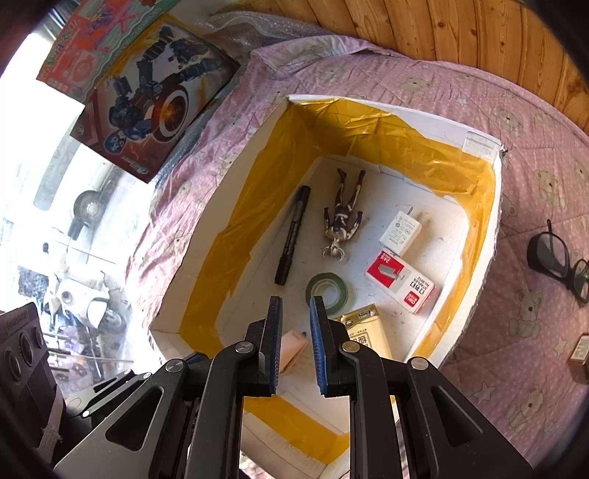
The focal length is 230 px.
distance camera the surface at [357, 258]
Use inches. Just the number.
10.0
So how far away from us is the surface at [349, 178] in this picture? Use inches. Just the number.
11.3
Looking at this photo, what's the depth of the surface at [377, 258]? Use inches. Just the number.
9.1
